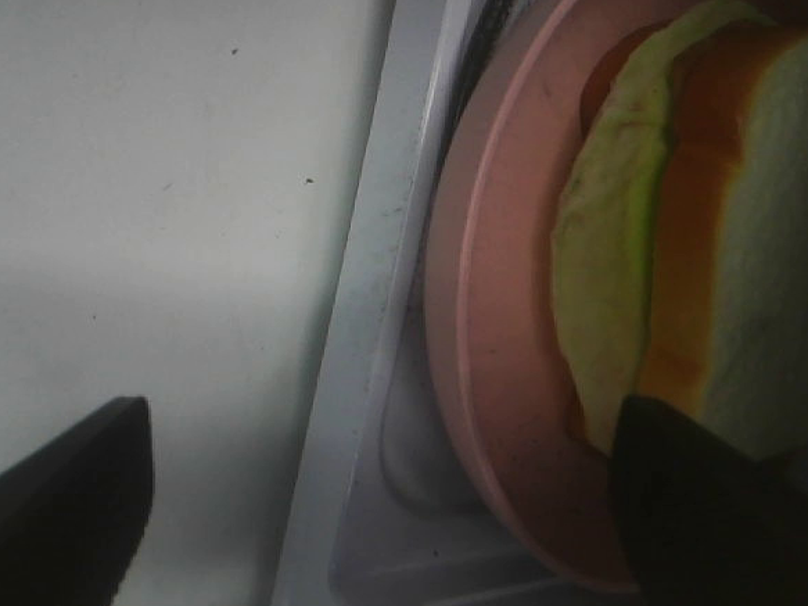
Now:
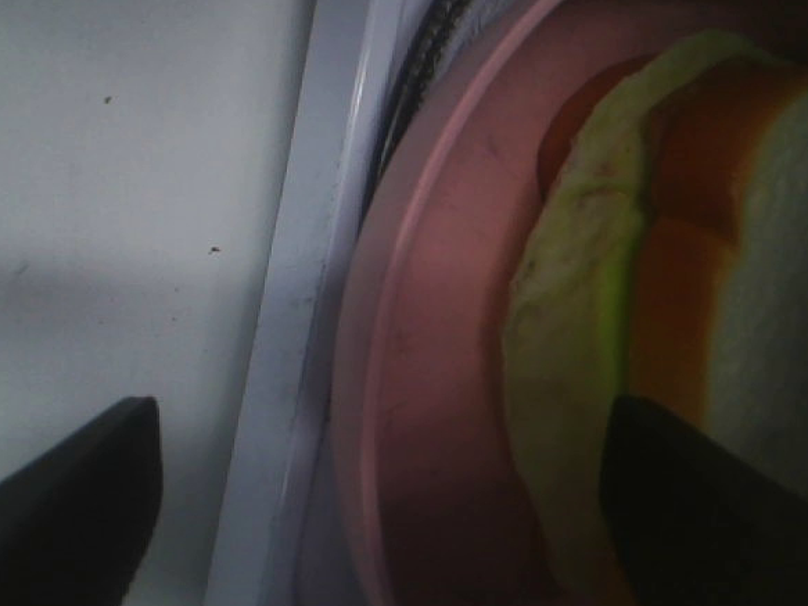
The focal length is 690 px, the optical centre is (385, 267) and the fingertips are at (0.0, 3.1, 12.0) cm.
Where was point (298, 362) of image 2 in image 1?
[390, 258]
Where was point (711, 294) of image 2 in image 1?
[720, 201]
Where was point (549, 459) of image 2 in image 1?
[588, 344]
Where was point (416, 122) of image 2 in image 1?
[490, 67]
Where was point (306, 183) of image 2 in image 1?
[394, 118]
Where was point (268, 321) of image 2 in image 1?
[358, 232]
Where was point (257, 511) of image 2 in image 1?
[352, 379]
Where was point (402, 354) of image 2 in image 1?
[476, 250]
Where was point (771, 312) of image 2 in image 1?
[768, 219]
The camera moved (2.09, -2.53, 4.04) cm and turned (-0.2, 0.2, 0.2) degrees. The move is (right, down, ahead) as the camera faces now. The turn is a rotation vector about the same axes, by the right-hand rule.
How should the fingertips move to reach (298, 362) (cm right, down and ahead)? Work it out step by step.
In image 1: (390, 258)
Lens distortion: small
Without the rotation = (390, 258) rotated by (0.2, -0.2, -0.2) degrees = (388, 256)
Shift in y = 256 - 362 = -106 px
Pixels from centre = 256 - 267 = -11 px
Depth = (focal length · move down - pixels from centre · move ahead) / shift = (690 · (-2.53) - (-11) · 4.04) / (-106) = (-1745.7 - (-44.44)) / (-106) = -1701.26 / (-106) = 16.0 cm
Right of the camera = (x - centre x) · depth / focal length = (298 - 385) · 16.0 / 690 = -2.0 cm
Down from the camera = (y - centre y) · depth / focal length = (362 - 267) · 16.0 / 690 = 2.2 cm
Offset = (right, down, depth) - fingertips = (-2.0, 2.2, 16.0) - (0.0, 3.1, 12.0) = (-2.0, -0.9, 4.0) cm
Between the fingers? no
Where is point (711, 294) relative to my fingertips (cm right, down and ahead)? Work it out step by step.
In image 1: (720, 201)
Lens distortion: small
Without the rotation = (720, 201) rotated by (0.2, -0.2, -0.2) degrees = (717, 198)
Shift in y = 198 - 294 = -96 px
Pixels from centre = 198 - 267 = -69 px
Depth = (focal length · move down - pixels from centre · move ahead) / shift = (690 · (-2.53) - (-69) · 4.04) / (-96) = (-1745.7 - (-278.76)) / (-96) = -1466.94 / (-96) = 15.3 cm
Right of the camera = (x - centre x) · depth / focal length = (711 - 385) · 15.3 / 690 = 7.2 cm
Down from the camera = (y - centre y) · depth / focal length = (294 - 267) · 15.3 / 690 = 0.6 cm
Offset = (right, down, depth) - fingertips = (7.2, 0.6, 15.3) - (0.0, 3.1, 12.0) = (7.2, -2.5, 3.3) cm
Between the fingers? no
